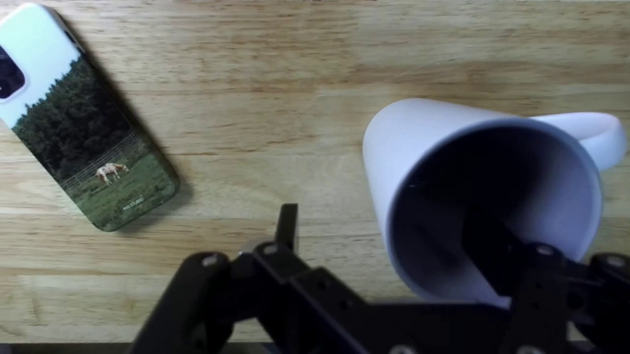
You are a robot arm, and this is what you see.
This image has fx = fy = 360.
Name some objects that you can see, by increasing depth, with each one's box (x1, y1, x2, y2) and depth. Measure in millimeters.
- white mug: [363, 98, 626, 307]; 153 mm
- smartphone: [0, 3, 180, 231]; 241 mm

